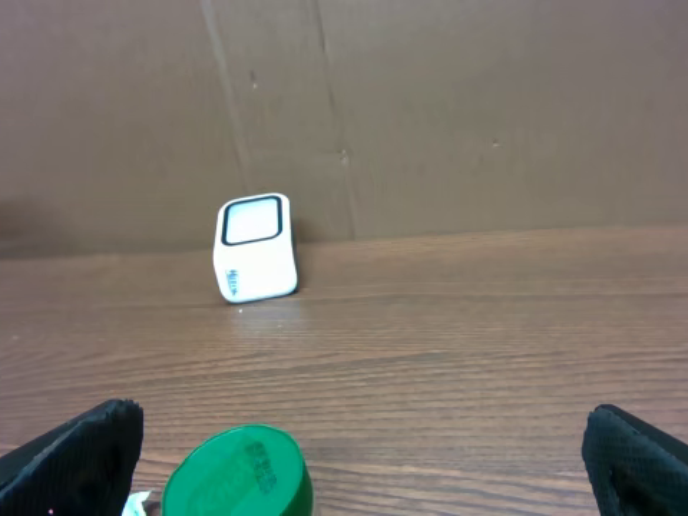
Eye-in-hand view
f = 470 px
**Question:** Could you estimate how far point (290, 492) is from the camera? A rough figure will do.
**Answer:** About 21 centimetres

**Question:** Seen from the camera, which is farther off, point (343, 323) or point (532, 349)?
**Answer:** Point (343, 323)

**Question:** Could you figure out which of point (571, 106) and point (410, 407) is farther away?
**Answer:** Point (571, 106)

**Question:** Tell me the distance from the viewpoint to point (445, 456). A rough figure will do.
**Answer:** About 31 centimetres

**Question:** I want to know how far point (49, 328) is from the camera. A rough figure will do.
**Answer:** About 57 centimetres

